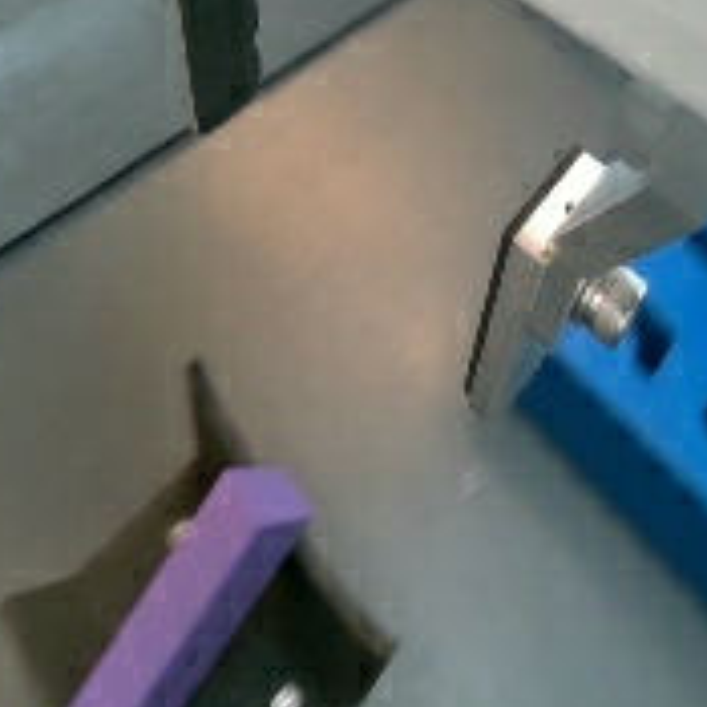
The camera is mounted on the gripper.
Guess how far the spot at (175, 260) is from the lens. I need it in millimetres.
372 millimetres
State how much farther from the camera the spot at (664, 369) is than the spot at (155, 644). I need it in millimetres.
119 millimetres
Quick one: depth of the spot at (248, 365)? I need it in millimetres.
352 millimetres
